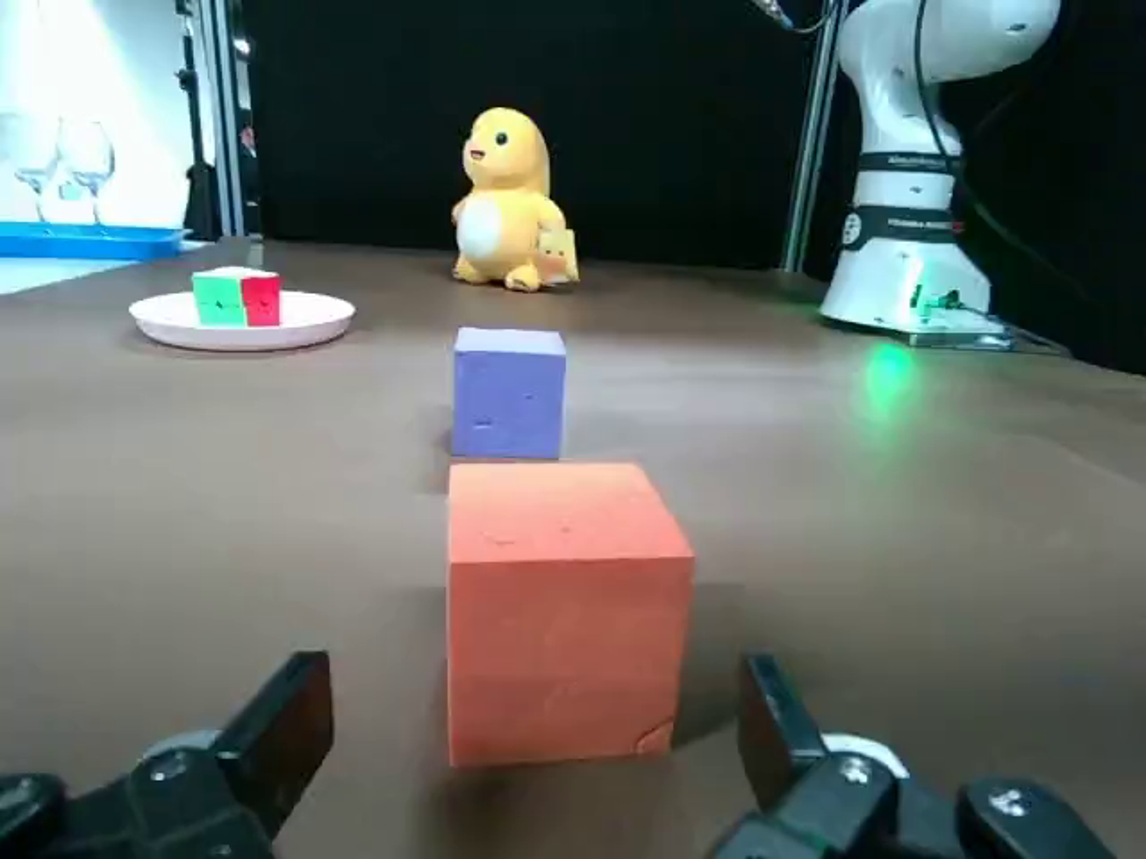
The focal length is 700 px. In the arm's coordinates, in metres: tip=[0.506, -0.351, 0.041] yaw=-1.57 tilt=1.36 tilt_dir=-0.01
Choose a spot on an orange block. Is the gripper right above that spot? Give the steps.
Orange block: at (570, 559)
Where the gripper would land: (534, 811)
Error right in the image ~ 0.005 m
Error up in the image ~ 0.018 m
Image right, in the arm's axes = (cos(yaw), sin(yaw)) = (cos(-1.57), sin(-1.57)) = (0.001, -1.000)
Image up, in the arm's axes = (-sin(yaw), cos(yaw)) = (1.000, 0.001)
Move = error right * image right + error up * image up = 0.005 * (0.001, -1.000) + 0.018 * (1.000, 0.001) = (0.018, -0.005) m
Target = tip + move = (0.506, -0.351) + (0.018, -0.005) = (0.524, -0.356) m
Distance to move = sqrt(0.018**2 + (-0.005)**2) = 0.019 m
Lined up (within 0.02 m)? 0.019 < 0.02, so yes
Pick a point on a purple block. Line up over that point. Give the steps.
Purple block: at (507, 371)
Where the gripper would land: (534, 811)
Error right in the image ~ -0.033 m
Error up in the image ~ 0.232 m
Image right, in the arm's axes = (cos(yaw), sin(yaw)) = (cos(-1.57), sin(-1.57)) = (0.001, -1.000)
Image up, in the arm's axes = (-sin(yaw), cos(yaw)) = (1.000, 0.001)
Move = error right * image right + error up * image up = -0.033 * (0.001, -1.000) + 0.232 * (1.000, 0.001) = (0.232, 0.033) m
Target = tip + move = (0.506, -0.351) + (0.232, 0.033) = (0.738, -0.318) m
Distance to move = sqrt(0.232**2 + 0.033**2) = 0.234 m
Already lined up (within 0.02 m)? 0.234 >= 0.02, so no
